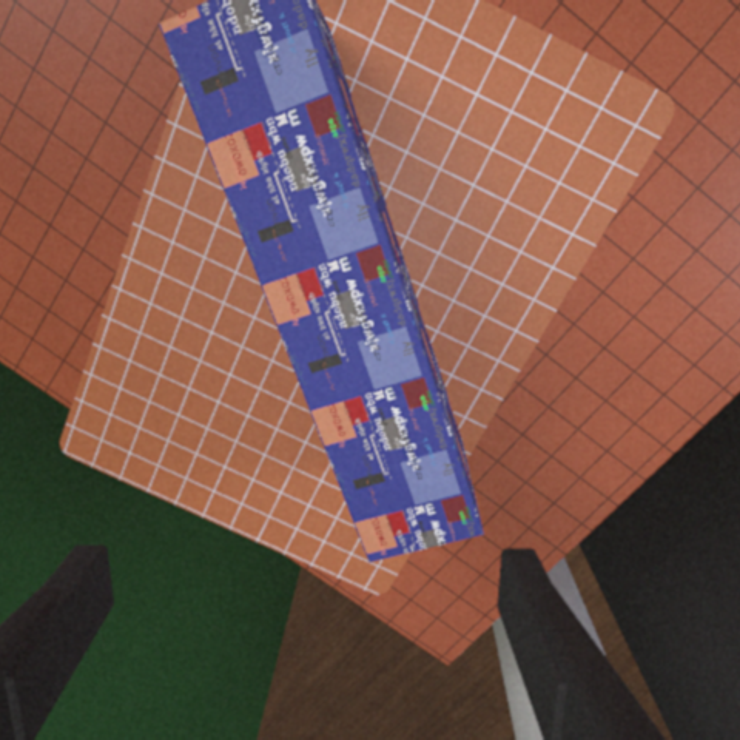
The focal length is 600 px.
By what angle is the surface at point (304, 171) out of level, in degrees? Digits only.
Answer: 0
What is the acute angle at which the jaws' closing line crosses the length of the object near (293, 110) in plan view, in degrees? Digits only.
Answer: 71
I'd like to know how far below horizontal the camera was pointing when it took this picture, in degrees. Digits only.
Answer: 72
